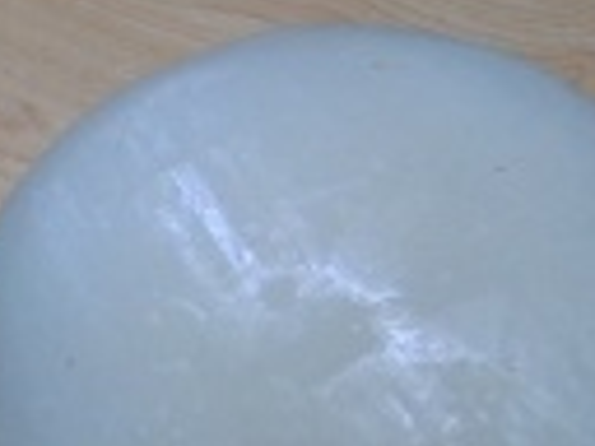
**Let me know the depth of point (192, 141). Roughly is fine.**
Approx. 8 centimeters

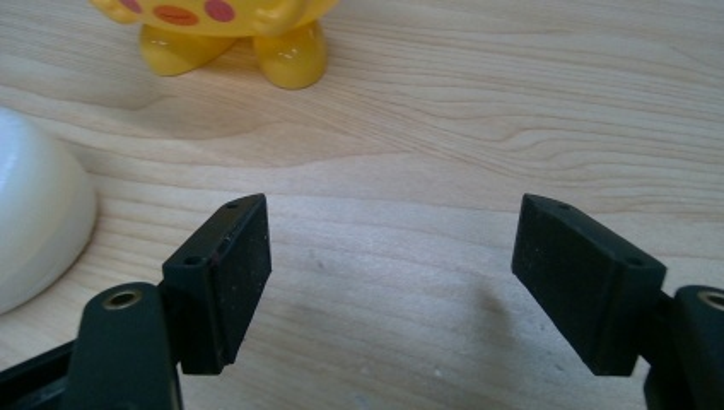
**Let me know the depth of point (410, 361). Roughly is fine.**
Approx. 10 centimeters

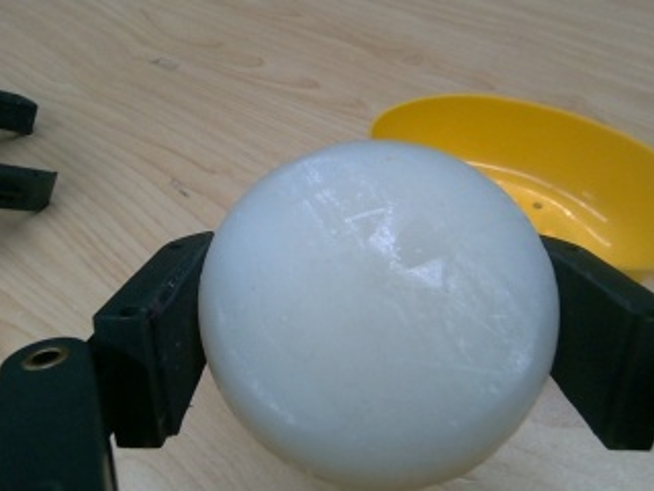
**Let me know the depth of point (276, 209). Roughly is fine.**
Approx. 8 centimeters

